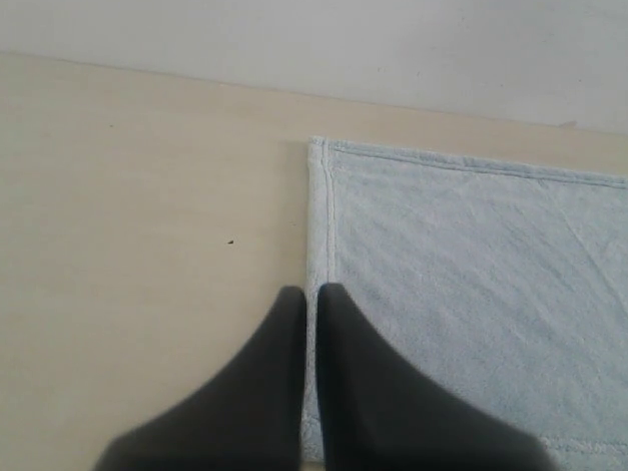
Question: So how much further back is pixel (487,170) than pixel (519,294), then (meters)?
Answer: 0.152 m

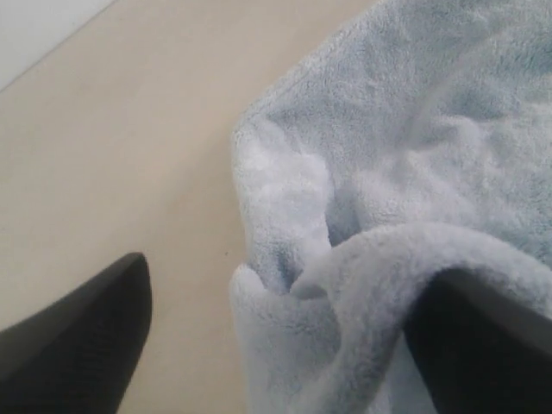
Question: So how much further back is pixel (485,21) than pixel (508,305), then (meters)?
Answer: 0.162 m

